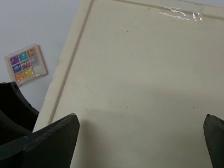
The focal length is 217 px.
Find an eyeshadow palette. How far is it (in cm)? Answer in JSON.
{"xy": [26, 64], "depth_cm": 43.4}
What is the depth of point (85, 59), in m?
0.164
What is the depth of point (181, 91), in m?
0.156
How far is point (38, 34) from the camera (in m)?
0.452
